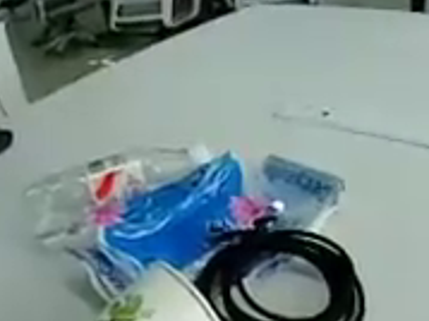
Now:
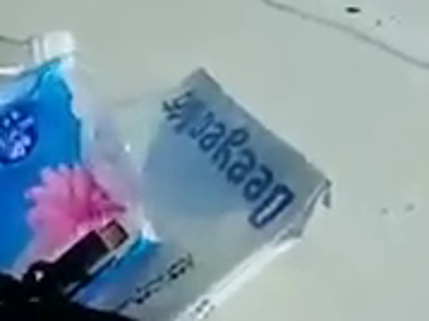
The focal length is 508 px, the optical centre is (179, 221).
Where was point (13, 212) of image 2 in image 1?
[224, 213]
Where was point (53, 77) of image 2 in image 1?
[231, 159]
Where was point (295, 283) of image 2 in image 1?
[339, 224]
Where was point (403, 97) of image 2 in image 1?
[361, 151]
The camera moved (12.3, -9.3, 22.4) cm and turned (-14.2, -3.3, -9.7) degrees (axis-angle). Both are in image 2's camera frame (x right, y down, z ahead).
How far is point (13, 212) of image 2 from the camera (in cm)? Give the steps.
In image 1: (224, 213)
Lens distortion: too large to triangulate
Depth: about 16.1 cm
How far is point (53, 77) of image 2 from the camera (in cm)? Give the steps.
In image 1: (231, 159)
Lens distortion: too large to triangulate
Depth: about 15.7 cm
